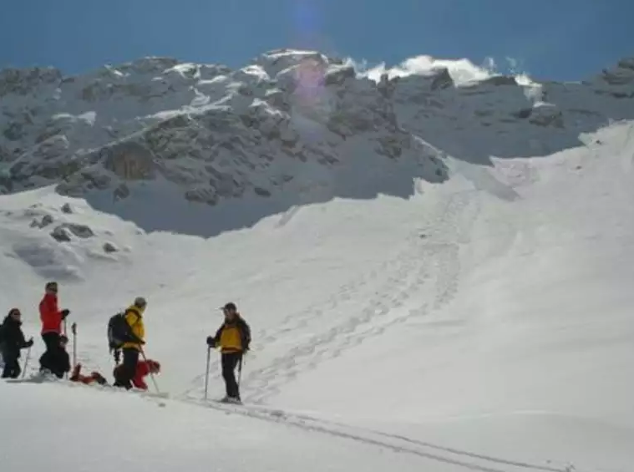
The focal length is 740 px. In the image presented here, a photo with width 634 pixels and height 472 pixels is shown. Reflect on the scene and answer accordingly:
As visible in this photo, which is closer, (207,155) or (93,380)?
(93,380)

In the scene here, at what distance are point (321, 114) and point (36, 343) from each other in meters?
45.4

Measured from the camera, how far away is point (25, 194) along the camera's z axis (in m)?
50.3

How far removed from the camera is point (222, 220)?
47.0 meters

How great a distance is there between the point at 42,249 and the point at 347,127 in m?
33.9

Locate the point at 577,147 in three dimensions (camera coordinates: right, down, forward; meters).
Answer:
(26.66, -9.06, 75.31)

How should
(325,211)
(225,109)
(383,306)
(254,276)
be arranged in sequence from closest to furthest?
(383,306), (254,276), (325,211), (225,109)

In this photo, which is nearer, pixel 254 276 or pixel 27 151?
pixel 254 276

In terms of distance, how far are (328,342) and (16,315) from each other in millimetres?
12420

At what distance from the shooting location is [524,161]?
235 ft

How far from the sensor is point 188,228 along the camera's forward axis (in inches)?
1769

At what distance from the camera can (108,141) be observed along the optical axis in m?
76.5

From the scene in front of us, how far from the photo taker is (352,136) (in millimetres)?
64995

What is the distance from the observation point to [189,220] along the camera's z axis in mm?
46249

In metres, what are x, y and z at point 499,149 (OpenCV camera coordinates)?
(19.53, -9.32, 78.93)

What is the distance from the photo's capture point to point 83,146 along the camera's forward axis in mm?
73557

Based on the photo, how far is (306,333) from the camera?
25346 millimetres

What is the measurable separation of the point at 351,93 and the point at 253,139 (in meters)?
16.7

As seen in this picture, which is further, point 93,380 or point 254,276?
point 254,276

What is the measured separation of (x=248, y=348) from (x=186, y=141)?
44.8 m

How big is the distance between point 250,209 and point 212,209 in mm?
2485

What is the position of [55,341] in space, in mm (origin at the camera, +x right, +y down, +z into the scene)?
(-4279, 1722, 12048)

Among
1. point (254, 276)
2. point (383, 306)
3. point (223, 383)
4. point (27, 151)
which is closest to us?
point (223, 383)
